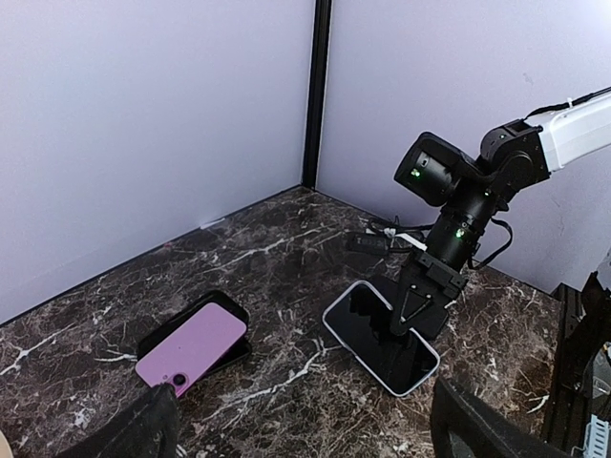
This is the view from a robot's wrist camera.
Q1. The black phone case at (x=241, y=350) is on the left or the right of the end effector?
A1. left

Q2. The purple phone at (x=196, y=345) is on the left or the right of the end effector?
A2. left

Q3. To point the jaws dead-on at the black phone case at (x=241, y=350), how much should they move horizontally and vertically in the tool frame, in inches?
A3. It's 3.2 in left and 9.0 in down.

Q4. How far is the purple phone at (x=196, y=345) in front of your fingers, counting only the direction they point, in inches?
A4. Roughly 8.7 in ahead of the tips.

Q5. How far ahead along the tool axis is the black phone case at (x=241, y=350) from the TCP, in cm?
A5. Something like 25.0 cm.

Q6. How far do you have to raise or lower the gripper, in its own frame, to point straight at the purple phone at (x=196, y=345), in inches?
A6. Shift 7.6 in down.

